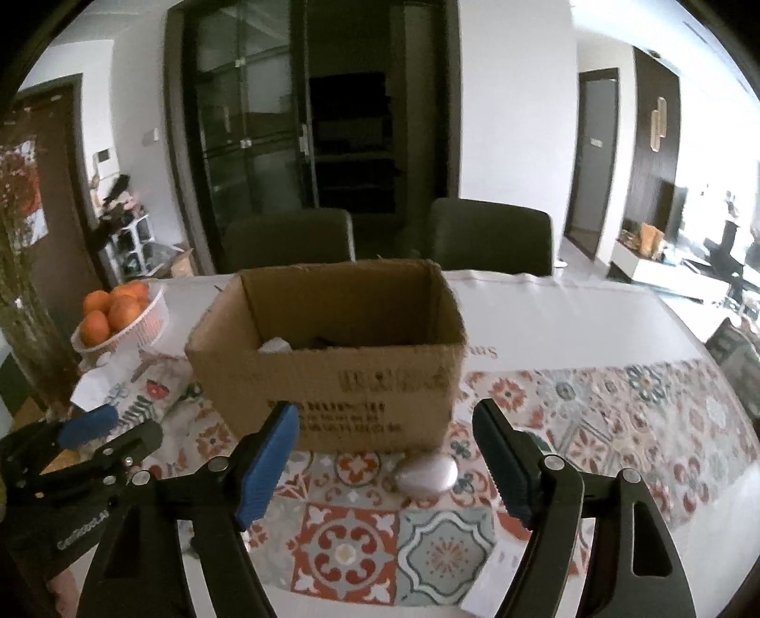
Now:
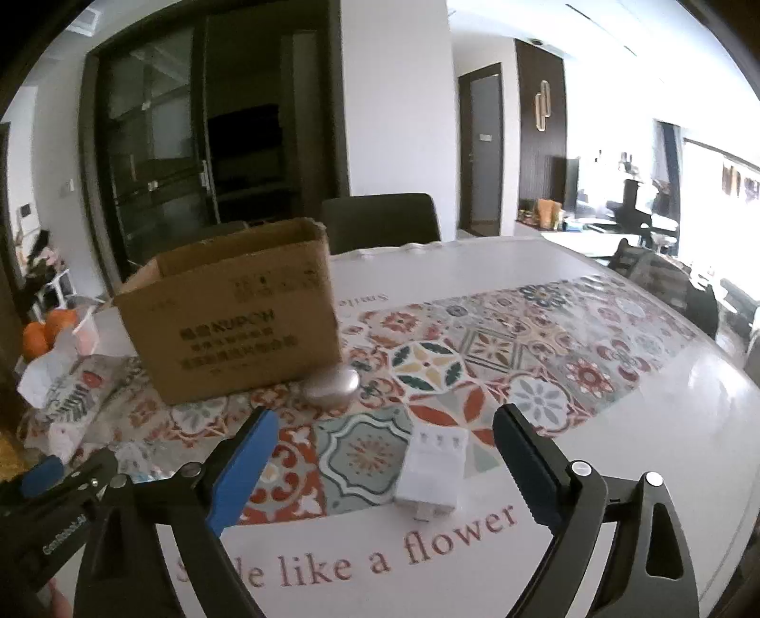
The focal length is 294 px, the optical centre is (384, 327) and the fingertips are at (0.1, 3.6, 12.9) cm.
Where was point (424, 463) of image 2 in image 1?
[494, 583]
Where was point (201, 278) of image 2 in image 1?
[301, 361]
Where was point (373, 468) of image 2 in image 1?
[447, 571]
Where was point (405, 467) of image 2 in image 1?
[476, 583]
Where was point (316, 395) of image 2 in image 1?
[409, 483]
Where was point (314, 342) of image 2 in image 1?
[420, 432]
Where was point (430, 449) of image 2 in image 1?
[503, 571]
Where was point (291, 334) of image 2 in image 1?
[398, 424]
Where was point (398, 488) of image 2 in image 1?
[464, 602]
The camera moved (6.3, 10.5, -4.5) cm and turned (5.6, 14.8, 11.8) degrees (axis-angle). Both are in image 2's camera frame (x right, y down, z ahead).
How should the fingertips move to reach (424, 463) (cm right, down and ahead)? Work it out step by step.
In image 1: (494, 583)
Lens distortion: too large to triangulate
Estimated depth: about 21.1 cm
Right of the camera: about 3.1 cm
Down from the camera: about 10.7 cm
From the fingertips = (right, down, depth) - fingertips = (3.1, 10.7, 21.1) - (0.1, 3.6, 12.9) = (3.0, 7.1, 8.2) cm
Between the fingers? no
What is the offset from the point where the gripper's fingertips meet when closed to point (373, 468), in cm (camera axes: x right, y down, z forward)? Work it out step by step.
In image 1: (447, 571)
Lens distortion: too large to triangulate
Estimated depth: about 22.6 cm
Right of the camera: about -0.9 cm
Down from the camera: about 11.8 cm
From the fingertips = (right, down, depth) - fingertips = (-0.9, 11.8, 22.6) - (0.1, 3.6, 12.9) = (-1.0, 8.2, 9.7) cm
Between the fingers? no
